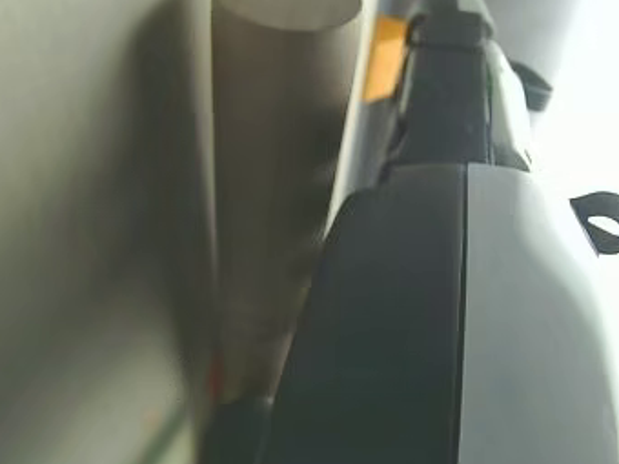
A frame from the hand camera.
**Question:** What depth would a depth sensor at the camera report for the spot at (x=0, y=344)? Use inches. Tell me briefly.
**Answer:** 3.5 inches from the camera.

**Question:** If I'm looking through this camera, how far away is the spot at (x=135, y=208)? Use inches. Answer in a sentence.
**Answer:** The spot at (x=135, y=208) sits about 4.5 inches away.

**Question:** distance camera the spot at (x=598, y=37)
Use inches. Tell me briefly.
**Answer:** 12.6 inches or so.

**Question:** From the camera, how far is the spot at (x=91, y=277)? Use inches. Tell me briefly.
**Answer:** Estimated at 4.2 inches.

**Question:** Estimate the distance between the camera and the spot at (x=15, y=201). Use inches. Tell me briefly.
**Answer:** Somewhere near 3.2 inches.

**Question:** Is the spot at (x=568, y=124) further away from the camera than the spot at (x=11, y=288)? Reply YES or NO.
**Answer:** YES

